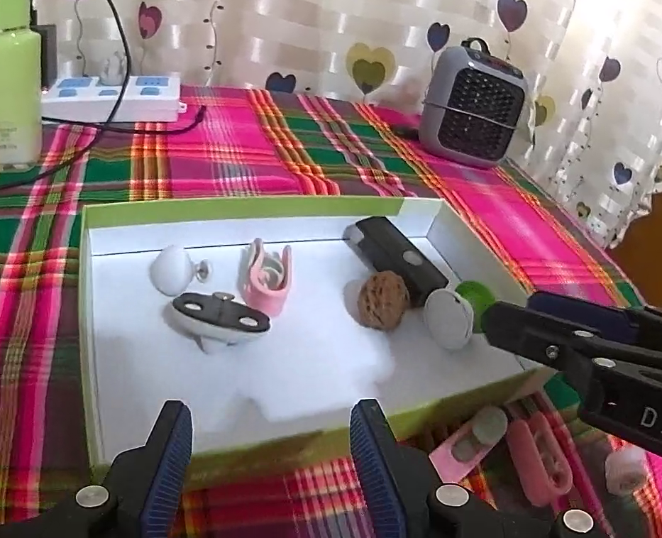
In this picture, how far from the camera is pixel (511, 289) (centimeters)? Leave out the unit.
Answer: 26.0
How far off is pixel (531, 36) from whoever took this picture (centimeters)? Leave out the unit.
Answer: 57.5
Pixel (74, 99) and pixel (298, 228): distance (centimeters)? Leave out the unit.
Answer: 26.3
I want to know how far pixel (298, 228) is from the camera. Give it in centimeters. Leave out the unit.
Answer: 27.3
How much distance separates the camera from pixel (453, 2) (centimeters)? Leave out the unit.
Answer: 53.4
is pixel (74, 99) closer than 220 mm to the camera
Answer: No
